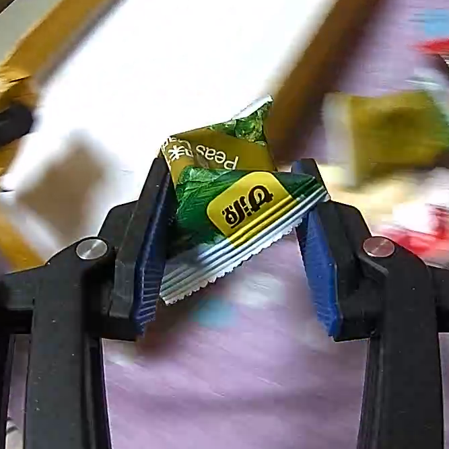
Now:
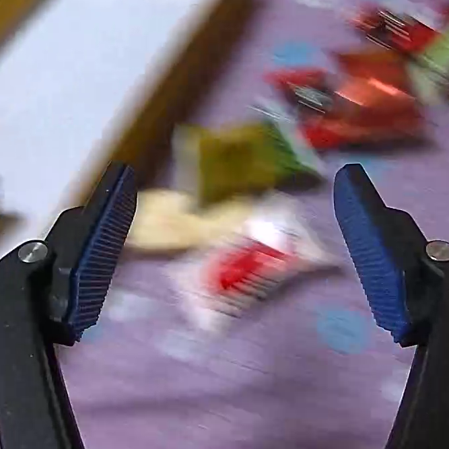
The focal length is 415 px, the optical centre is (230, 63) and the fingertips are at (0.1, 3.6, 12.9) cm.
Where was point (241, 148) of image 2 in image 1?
[401, 119]
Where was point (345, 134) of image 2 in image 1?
out of view
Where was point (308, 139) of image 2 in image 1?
out of view
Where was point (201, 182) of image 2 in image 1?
[356, 155]
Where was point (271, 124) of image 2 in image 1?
[428, 96]
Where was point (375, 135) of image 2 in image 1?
out of view
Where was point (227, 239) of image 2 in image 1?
[387, 218]
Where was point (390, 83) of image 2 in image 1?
out of view
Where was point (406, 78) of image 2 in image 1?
out of view
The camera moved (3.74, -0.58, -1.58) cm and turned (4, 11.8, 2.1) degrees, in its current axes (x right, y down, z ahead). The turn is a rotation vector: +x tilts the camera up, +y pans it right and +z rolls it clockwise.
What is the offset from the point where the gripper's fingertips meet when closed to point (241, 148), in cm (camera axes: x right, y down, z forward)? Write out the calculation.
Same point in image 1: (401, 119)
Lens distortion: too large to triangulate
Estimated depth ~ 20.4 cm
Right of the camera = (x - centre x) * depth / focal length = (241 - 230) * 20.4 / 415 = 0.5 cm
Down from the camera = (y - centre y) * depth / focal length = (148 - 63) * 20.4 / 415 = 4.2 cm
From the fingertips = (right, down, depth) - fingertips = (0.5, 4.2, 20.4) - (0.1, 3.6, 12.9) = (0.4, 0.6, 7.5) cm
Would closing now pinch that exact spot? no
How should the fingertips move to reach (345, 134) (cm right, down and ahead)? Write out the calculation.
Same point in image 1: out of view, so can't triangulate
Estimated depth ~ 20.7 cm
Right of the camera ~ 6.0 cm
Down from the camera ~ 3.7 cm
From the fingertips = (right, down, depth) - fingertips = (6.0, 3.7, 20.7) - (0.1, 3.6, 12.9) = (5.9, 0.1, 7.8) cm
Would closing now pinch that exact spot? no
